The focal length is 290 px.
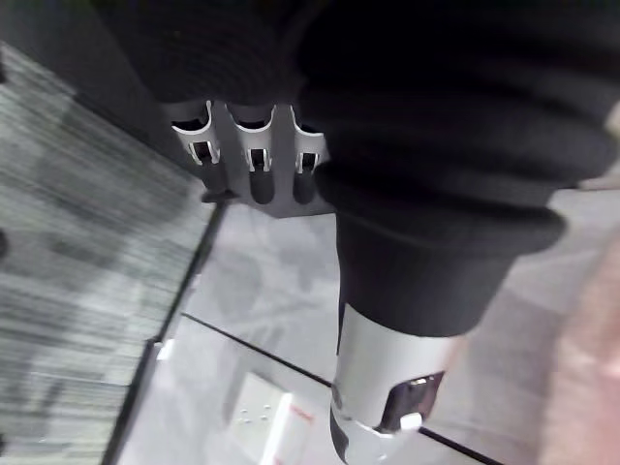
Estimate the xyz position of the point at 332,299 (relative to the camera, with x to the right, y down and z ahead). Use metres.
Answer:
(0.018, 0.079, 0.392)

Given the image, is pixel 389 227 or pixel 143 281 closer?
pixel 389 227

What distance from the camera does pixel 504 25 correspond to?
0.04 meters

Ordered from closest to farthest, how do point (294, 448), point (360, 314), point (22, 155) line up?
1. point (360, 314)
2. point (294, 448)
3. point (22, 155)

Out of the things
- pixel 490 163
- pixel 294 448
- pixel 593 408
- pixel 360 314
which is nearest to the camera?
pixel 490 163

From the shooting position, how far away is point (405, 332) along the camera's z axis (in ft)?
0.23

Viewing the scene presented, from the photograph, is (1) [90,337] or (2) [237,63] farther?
(1) [90,337]

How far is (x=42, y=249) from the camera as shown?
1.687 ft

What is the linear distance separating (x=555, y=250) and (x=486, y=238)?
239 millimetres

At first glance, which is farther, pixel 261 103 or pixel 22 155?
pixel 22 155

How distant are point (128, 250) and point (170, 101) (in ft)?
2.11

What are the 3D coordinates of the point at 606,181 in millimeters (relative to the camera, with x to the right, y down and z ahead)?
(222, -46, 226)

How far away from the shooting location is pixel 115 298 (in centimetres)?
59.8

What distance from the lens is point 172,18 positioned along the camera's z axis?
5.8 cm

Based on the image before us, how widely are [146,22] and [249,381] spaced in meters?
0.46

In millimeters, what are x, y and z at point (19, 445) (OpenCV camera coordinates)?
(-525, 359, 499)

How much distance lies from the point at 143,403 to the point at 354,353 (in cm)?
75.6

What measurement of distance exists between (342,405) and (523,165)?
0.302 feet

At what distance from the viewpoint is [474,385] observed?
23.8 cm

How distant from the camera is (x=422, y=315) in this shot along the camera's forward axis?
6.7cm

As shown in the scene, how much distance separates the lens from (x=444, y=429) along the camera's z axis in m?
0.24

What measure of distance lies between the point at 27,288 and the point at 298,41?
677 millimetres

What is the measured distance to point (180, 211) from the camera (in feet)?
2.24
